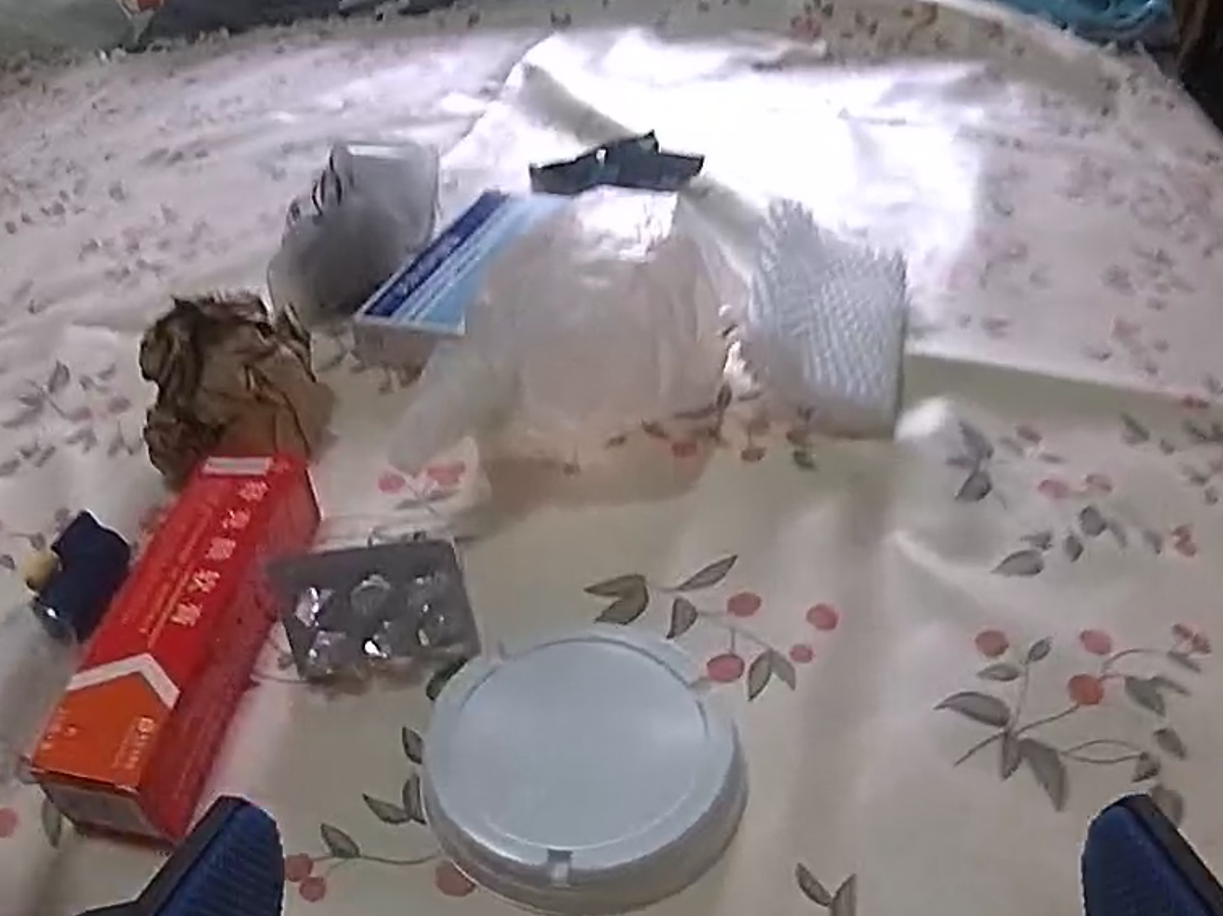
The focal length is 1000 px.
Asked to hand over the right-hand one of the two as seen in the picture, which would you give, the white lid or the bottle at 18,672?
the white lid
To move the view from the bottle at 18,672 over to the white lid, should the frame pan right or left?
right
Does the orange box at 188,640 lie within pixel columns width / 2 to width?
no
